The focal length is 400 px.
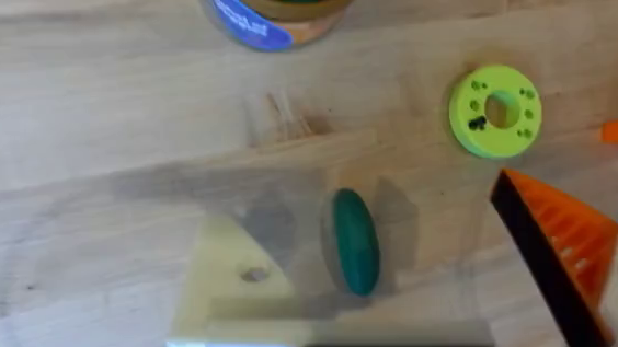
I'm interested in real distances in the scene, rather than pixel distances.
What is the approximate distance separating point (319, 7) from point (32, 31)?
0.239m

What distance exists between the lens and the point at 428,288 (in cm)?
35.6

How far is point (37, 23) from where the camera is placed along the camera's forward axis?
331 millimetres

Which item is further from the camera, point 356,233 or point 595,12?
point 595,12

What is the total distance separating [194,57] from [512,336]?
0.384 meters

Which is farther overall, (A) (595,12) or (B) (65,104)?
(A) (595,12)

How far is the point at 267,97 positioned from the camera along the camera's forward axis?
14.12 inches

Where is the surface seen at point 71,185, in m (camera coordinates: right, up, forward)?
(-0.185, -0.009, 0.309)

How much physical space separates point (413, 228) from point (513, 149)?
12.1 centimetres

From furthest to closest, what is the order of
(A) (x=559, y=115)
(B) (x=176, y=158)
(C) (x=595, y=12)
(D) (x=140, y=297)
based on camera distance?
(C) (x=595, y=12), (A) (x=559, y=115), (B) (x=176, y=158), (D) (x=140, y=297)

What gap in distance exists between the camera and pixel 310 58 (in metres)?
0.376

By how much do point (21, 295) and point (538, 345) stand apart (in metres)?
0.438

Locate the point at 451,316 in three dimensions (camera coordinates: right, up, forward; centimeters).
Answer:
(12.9, -12.9, 35.7)

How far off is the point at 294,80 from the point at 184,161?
0.403 feet

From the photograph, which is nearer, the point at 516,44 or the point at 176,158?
the point at 176,158

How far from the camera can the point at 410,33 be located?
1.331 ft

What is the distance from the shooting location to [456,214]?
1.234 ft

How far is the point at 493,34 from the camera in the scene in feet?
1.403

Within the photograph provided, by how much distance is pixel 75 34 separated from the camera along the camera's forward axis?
335mm

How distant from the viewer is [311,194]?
0.349 meters

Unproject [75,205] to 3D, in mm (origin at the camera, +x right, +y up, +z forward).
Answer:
(-181, -25, 306)

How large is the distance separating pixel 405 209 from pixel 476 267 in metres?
0.086

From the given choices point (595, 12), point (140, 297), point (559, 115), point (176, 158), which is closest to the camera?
point (140, 297)
